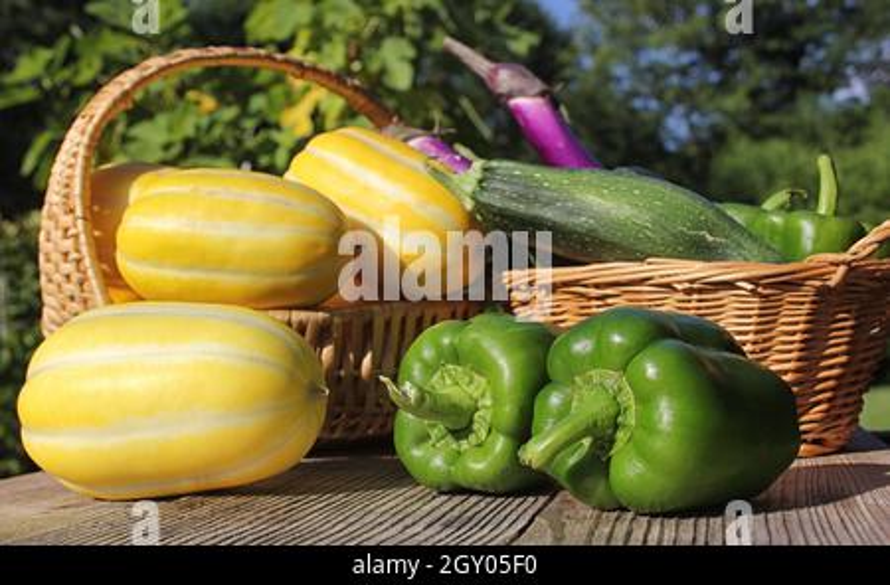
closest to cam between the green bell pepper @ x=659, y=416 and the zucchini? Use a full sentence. Depth-wise, of the green bell pepper @ x=659, y=416 and the zucchini, the nearer is the green bell pepper.
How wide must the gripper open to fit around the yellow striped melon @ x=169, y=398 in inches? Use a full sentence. The real-world width of the yellow striped melon @ x=169, y=398 is close to 3.8 in.
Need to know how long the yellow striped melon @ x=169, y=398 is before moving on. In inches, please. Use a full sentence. The object referred to as the yellow striped melon @ x=169, y=398 is roughly 6.0 in long.
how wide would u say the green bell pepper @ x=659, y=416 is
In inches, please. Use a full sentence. In reality, the green bell pepper @ x=659, y=416 is 3.8 in wide.
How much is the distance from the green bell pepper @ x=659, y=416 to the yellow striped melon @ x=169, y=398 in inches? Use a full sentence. The distance of the green bell pepper @ x=659, y=416 from the yellow striped melon @ x=169, y=398 is about 9.6 in.
